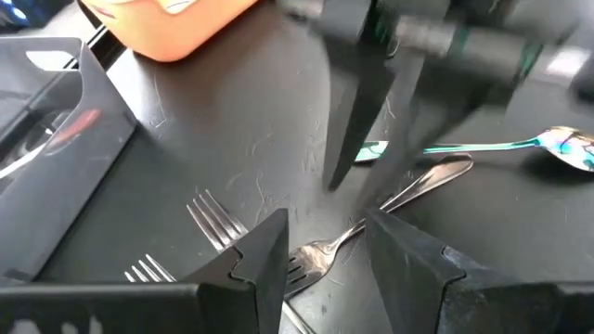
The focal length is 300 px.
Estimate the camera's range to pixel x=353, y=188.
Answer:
20.9 centimeters
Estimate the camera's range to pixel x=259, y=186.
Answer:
22.5 centimeters
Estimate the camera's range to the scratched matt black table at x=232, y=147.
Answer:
25.1 centimeters
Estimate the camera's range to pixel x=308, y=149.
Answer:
23.6 centimeters
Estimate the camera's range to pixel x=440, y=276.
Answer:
6.1 centimeters
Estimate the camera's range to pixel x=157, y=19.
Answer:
28.6 centimeters
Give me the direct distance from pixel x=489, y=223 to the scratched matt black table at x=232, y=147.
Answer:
19.2 centimeters
